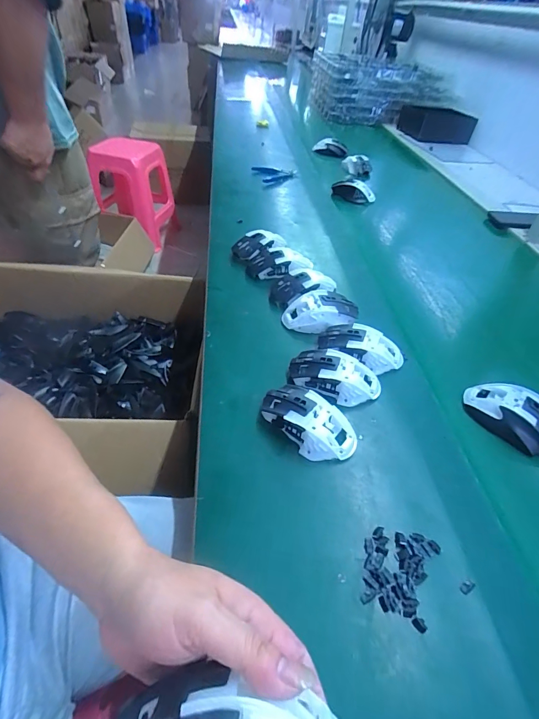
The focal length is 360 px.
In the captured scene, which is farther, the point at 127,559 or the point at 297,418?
the point at 297,418

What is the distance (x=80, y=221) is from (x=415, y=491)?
42.35 inches

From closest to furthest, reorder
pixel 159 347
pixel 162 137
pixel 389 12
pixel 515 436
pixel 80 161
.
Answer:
pixel 515 436, pixel 159 347, pixel 80 161, pixel 389 12, pixel 162 137

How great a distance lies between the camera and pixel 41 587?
371mm

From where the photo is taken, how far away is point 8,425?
1.021 feet

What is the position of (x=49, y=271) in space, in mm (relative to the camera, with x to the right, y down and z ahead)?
(-479, -193, 792)

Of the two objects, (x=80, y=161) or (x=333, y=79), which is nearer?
(x=80, y=161)

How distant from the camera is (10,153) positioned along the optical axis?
80.4 centimetres

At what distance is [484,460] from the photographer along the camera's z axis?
416 mm

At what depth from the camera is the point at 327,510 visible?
36.4 cm

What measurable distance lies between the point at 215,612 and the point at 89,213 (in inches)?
43.87

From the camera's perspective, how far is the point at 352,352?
18.92 inches

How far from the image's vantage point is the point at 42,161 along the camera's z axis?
0.816m

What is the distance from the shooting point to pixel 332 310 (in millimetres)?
539

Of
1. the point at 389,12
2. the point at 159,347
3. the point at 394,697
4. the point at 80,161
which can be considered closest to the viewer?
the point at 394,697

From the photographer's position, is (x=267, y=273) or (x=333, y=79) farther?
(x=333, y=79)

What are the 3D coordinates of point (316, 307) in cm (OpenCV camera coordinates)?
(7.0, -7.8, 54.4)

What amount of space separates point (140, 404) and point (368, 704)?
1.682 feet

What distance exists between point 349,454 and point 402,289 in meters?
0.379

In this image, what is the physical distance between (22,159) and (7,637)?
2.979ft

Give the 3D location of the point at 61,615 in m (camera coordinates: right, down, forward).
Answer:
(-0.210, 0.258, 0.367)

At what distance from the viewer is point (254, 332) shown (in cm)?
55.0

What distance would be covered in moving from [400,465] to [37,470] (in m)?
0.347
